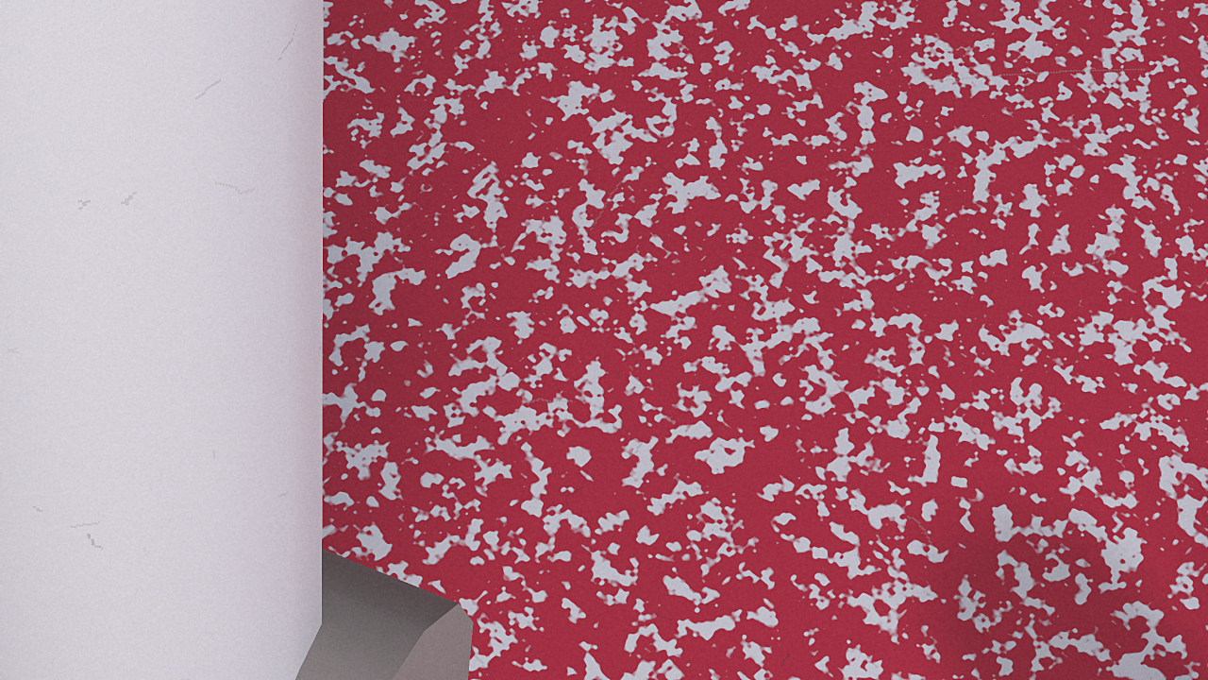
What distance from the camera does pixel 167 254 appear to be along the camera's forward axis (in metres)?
0.27

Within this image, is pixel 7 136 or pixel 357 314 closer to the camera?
pixel 7 136

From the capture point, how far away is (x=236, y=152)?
0.27 metres

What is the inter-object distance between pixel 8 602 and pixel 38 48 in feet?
0.35

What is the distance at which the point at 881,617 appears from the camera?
631mm

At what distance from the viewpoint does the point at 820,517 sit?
646 millimetres

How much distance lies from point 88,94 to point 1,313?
38 mm

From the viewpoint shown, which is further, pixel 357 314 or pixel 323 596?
pixel 357 314

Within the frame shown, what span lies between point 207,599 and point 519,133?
1.306 ft

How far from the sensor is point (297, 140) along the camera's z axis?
280mm

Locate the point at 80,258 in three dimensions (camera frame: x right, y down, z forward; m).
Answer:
(-0.061, -0.010, 0.264)

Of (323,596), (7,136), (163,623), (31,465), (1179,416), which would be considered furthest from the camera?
(1179,416)

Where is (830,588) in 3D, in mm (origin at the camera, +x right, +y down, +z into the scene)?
(63, 70, 635)

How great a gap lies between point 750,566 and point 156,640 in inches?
12.93

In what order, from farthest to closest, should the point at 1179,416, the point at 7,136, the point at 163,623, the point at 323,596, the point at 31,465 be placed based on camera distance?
the point at 1179,416 → the point at 323,596 → the point at 163,623 → the point at 31,465 → the point at 7,136

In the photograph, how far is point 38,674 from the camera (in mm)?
331

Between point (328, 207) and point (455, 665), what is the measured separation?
0.990 ft

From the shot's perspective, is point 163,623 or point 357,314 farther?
point 357,314

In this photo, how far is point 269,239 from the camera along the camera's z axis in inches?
11.15

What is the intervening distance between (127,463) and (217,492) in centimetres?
1.7

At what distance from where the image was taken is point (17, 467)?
0.963 ft

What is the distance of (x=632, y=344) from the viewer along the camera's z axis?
0.67 meters

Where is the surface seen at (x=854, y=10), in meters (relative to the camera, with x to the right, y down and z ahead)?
(0.081, -0.107, 0.735)
